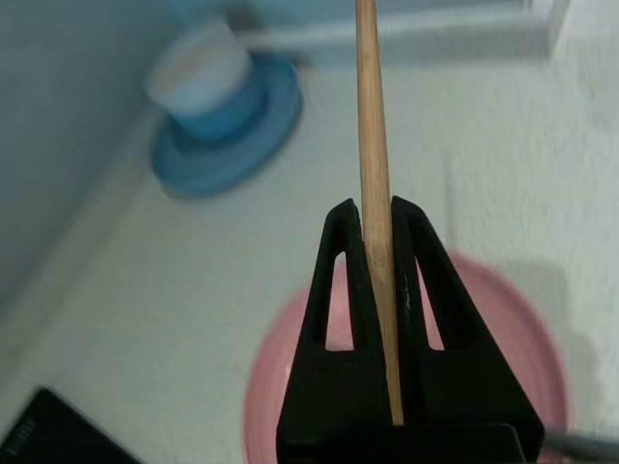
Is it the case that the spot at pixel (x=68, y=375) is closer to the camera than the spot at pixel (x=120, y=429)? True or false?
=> False
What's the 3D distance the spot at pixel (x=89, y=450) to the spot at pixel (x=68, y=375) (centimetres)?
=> 8.8 cm
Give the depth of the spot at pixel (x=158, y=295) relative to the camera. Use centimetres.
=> 40.9 cm
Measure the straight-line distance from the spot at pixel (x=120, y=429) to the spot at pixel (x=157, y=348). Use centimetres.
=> 6.6 cm
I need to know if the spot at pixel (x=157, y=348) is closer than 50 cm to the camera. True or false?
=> True
